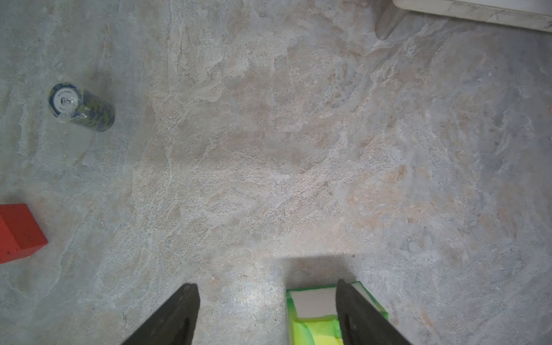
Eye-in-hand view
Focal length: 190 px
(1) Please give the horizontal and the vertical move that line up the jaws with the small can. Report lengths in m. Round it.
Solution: left 0.20, then up 0.06
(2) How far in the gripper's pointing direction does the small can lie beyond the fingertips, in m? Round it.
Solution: 0.16
